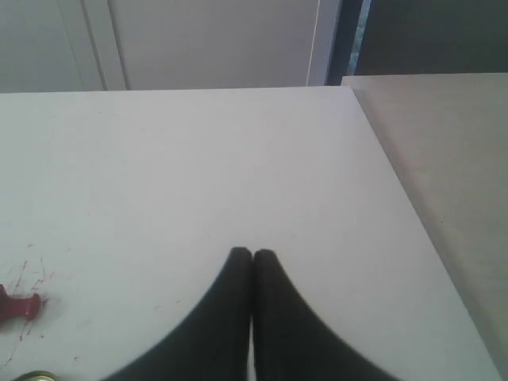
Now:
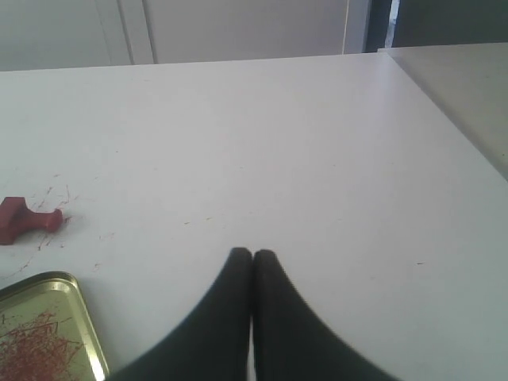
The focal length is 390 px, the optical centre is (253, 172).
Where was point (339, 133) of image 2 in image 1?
[301, 193]
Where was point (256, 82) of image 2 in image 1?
[223, 122]
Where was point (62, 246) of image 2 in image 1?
[42, 336]
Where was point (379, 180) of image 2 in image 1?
[334, 254]
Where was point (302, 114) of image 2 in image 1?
[267, 167]
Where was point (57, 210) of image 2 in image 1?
[35, 295]
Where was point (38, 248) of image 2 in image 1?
[20, 338]
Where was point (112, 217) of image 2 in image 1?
[88, 300]
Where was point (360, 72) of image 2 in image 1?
[323, 112]
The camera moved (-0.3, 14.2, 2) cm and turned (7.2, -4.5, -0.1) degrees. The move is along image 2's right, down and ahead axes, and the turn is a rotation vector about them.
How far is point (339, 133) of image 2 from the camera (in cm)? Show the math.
Match in image 1: (301, 193)
Lens distortion: small
Without the rotation = (301, 193) rotated by (-7.2, 4.5, 0.1) degrees = (333, 243)
Disparity in y = 243 - 133 = 110 px
Pixels from centre = 243 - 172 = 71 px
Depth = (focal length · move down - pixels from centre · move ahead) / disparity = (390 · 14.2 - 71 · 2) / 110 = (5538 - 142) / 110 = 5396 / 110 = 49.1 cm
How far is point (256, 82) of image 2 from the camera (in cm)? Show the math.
Match in image 1: (223, 122)
Lens distortion: small
Without the rotation = (223, 122) rotated by (-7.2, 4.5, 0.1) degrees = (254, 171)
Disparity in y = 171 - 82 = 89 px
Pixels from centre = 171 - 172 = -1 px
Depth = (focal length · move down - pixels from centre · move ahead) / disparity = (390 · 14.2 - (-1) · 2) / 89 = (5538 - (-2)) / 89 = 5540 / 89 = 62.2 cm
